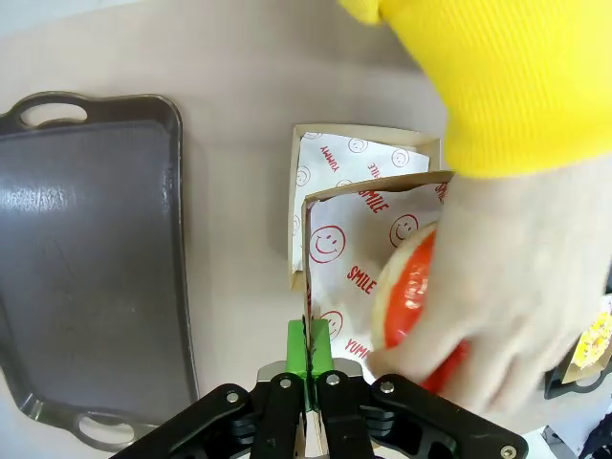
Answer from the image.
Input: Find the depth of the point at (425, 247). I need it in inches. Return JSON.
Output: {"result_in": 5.6}
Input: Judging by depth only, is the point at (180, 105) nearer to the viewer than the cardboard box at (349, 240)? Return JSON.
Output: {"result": false}
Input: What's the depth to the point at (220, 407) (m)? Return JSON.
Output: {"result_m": 0.088}
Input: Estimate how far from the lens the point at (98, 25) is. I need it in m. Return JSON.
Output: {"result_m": 0.252}
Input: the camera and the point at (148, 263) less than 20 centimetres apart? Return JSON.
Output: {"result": false}
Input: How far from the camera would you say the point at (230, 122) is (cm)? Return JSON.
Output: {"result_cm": 29.2}
